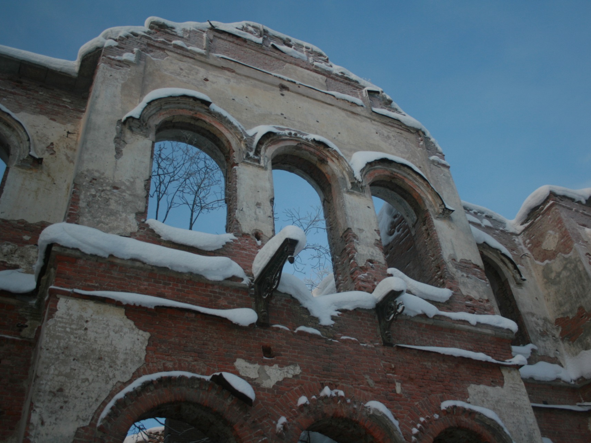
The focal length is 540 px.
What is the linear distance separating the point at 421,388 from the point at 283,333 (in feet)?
6.84

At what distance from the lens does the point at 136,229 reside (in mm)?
7153

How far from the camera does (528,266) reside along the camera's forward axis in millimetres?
12970

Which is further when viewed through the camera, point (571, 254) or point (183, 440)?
point (571, 254)

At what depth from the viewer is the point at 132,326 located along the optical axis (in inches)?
239

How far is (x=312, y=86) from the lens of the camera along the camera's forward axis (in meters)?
11.4

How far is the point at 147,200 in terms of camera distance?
758cm

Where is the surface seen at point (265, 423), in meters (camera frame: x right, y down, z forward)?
(-0.33, 2.26, 6.10)

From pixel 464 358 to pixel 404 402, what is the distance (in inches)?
56.0

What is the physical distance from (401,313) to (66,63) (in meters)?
7.28

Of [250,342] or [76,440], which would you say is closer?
[76,440]

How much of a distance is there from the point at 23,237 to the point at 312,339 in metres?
4.29

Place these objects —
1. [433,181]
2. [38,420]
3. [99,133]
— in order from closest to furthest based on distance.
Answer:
[38,420] → [99,133] → [433,181]

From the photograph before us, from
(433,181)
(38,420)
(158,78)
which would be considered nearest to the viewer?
(38,420)

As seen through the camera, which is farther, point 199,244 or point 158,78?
point 158,78

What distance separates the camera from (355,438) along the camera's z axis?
6.92 m

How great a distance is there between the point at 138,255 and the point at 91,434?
207 cm

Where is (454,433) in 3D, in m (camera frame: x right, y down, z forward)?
(2.18, 2.89, 7.37)

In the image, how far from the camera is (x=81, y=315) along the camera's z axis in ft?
19.3

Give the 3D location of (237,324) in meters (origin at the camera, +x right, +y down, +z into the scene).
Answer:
(-0.71, 1.26, 6.65)

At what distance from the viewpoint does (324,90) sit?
11.5 metres

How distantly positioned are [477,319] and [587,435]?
3.57 m

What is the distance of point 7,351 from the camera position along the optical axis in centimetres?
633
